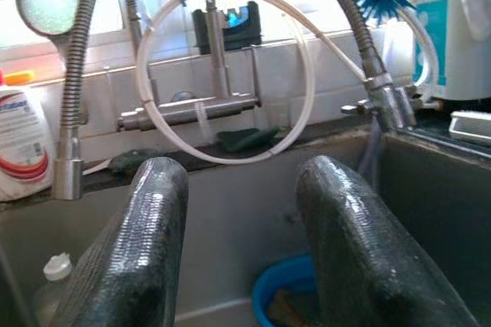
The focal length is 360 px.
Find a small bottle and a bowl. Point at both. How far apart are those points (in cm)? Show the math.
Small bottle: pixel (59, 267), depth ≈ 39.3 cm
Bowl: pixel (291, 275), depth ≈ 48.8 cm
Offset across the image ≈ 28.1 cm
Depth offset = 48.8 - 39.3 = 9.5 cm
Distance = √(offset across the image² + depth offset²) = √(28.1² + 9.5²) = 29.7 cm
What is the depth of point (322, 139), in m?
0.482
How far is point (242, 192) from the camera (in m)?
0.473
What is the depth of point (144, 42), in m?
0.419
